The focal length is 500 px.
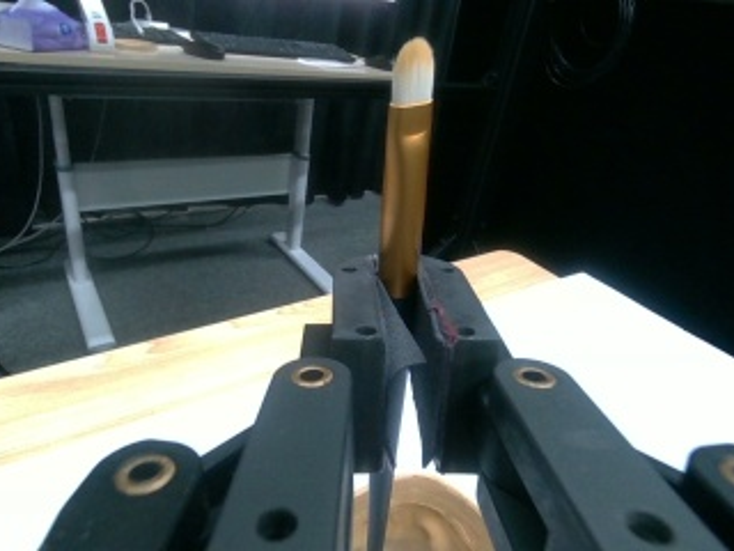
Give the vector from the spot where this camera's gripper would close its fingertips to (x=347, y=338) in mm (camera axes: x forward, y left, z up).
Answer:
(-36, 8, -2)

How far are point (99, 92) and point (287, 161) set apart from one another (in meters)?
0.95

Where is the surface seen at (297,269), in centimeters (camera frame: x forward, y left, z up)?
(188.2, 26.7, 2.2)

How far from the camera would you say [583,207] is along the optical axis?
1336mm

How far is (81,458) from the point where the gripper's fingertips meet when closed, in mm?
256

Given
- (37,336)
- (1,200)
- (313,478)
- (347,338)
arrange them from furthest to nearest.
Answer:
1. (1,200)
2. (37,336)
3. (347,338)
4. (313,478)

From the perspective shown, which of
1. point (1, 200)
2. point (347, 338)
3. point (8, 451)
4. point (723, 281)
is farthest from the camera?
point (1, 200)

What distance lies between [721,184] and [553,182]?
425 mm

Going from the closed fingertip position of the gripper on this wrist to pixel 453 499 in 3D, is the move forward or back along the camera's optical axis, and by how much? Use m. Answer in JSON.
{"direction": "forward", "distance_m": 0.098}

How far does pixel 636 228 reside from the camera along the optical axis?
1217 millimetres

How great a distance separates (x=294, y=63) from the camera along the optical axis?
4.006ft

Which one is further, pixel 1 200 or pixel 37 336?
pixel 1 200

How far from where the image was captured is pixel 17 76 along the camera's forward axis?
0.76 metres

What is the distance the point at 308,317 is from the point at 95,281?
1406 millimetres

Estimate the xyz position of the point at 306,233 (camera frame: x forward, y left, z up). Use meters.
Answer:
(2.178, 0.269, 0.186)

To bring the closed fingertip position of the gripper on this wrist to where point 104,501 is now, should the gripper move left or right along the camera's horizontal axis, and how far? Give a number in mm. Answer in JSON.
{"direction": "left", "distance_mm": 32}

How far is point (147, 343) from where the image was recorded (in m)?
0.40

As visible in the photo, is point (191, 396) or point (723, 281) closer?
point (191, 396)

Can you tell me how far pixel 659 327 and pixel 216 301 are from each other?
135.2 cm

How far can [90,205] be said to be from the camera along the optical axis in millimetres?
1460

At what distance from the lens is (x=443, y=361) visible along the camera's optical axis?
0.08 m

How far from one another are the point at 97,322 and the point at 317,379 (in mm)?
1528

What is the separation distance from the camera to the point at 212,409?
1.065 ft

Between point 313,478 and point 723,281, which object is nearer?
point 313,478

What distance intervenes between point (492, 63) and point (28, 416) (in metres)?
1.39

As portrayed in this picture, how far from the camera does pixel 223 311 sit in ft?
5.18

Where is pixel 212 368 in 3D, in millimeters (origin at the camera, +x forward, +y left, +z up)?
(383, 121, -72)
